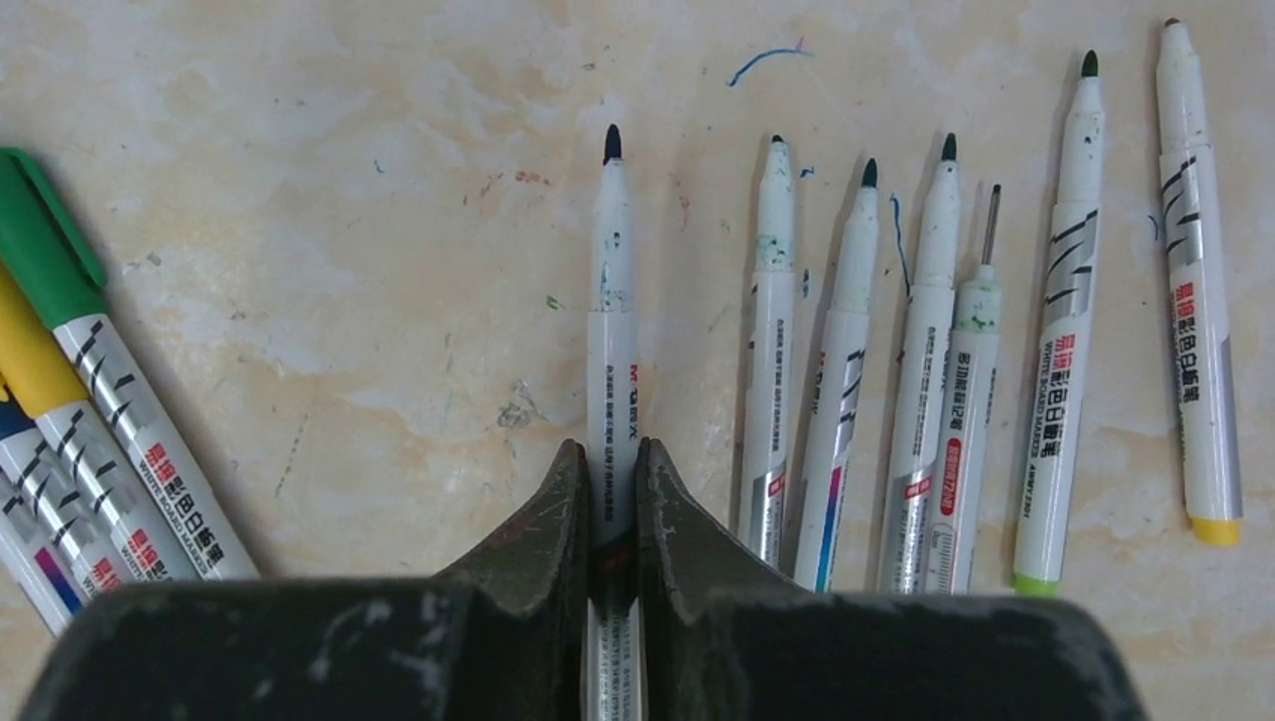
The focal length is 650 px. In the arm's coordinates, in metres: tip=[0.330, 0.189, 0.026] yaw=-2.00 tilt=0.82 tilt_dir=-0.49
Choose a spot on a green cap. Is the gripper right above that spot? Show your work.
Green cap: pixel (45, 254)
Going straight down, the gripper lands at: (620, 454)
Error right in the picture ≈ -0.123 m
Error up in the picture ≈ 0.045 m
Picture right, in the arm's axes = (cos(yaw), sin(yaw)) = (cos(-2.00), sin(-2.00)) = (-0.416, -0.909)
Picture up, in the arm's axes = (-sin(yaw), cos(yaw)) = (0.909, -0.416)
Move = error right * picture right + error up * picture up = -0.123 * (-0.416, -0.909) + 0.045 * (0.909, -0.416) = (0.092, 0.093) m
Target = tip + move = (0.330, 0.189) + (0.092, 0.093) = (0.422, 0.282) m
Length of the move = sqrt(0.092^2 + 0.093^2) = 0.131 m
Lined up (within 0.02 m)? 0.131 >= 0.02, so no
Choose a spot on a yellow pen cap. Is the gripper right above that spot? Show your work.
Yellow pen cap: pixel (45, 386)
Going straight down, the gripper lands at: (620, 454)
Error right in the picture ≈ -0.126 m
Error up in the picture ≈ 0.016 m
Picture right, in the arm's axes = (cos(yaw), sin(yaw)) = (cos(-2.00), sin(-2.00)) = (-0.416, -0.909)
Picture up, in the arm's axes = (-sin(yaw), cos(yaw)) = (0.909, -0.416)
Move = error right * picture right + error up * picture up = -0.126 * (-0.416, -0.909) + 0.016 * (0.909, -0.416) = (0.067, 0.108) m
Target = tip + move = (0.330, 0.189) + (0.067, 0.108) = (0.397, 0.297) m
Length of the move = sqrt(0.067^2 + 0.108^2) = 0.127 m
Lined up (within 0.02 m)? 0.127 >= 0.02, so no
